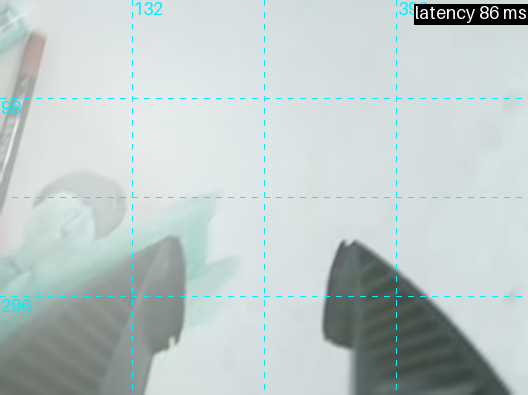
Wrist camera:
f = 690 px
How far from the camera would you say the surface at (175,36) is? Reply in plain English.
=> That's 0.358 metres.
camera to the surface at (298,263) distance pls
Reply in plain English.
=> The surface at (298,263) sits about 0.344 metres away.
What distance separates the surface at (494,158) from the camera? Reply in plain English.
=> Maybe 0.363 metres.
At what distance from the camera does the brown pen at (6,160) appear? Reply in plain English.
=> It's roughly 0.336 metres from the lens.
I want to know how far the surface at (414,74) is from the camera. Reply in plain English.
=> Estimated at 0.368 metres.
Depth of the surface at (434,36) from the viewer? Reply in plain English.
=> Somewhere near 0.373 metres.
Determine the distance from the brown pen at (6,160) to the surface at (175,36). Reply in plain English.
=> approx 0.106 metres
